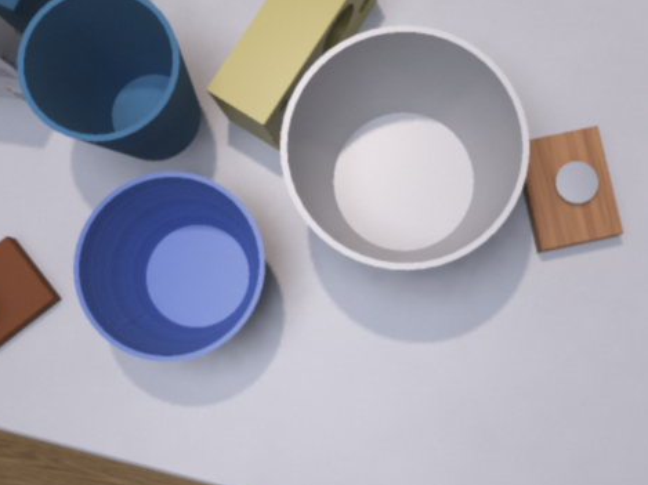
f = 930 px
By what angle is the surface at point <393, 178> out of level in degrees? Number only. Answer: 0
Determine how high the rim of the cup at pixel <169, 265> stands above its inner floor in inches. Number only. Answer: 2.6
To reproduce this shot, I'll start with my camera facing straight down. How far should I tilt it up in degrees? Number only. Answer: 8
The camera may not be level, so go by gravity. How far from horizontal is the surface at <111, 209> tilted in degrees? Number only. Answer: 79
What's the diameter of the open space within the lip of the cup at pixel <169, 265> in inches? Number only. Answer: 3.6
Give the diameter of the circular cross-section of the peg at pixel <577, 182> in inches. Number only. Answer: 0.9
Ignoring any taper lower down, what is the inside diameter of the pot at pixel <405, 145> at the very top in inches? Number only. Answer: 4.5
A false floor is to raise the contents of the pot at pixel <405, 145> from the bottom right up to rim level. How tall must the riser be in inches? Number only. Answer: 3.7
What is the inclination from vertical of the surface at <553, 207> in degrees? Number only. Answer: 90
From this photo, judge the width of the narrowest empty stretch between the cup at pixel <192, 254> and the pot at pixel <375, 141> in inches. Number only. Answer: 1.0
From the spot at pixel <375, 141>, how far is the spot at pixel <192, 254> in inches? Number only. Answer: 4.9
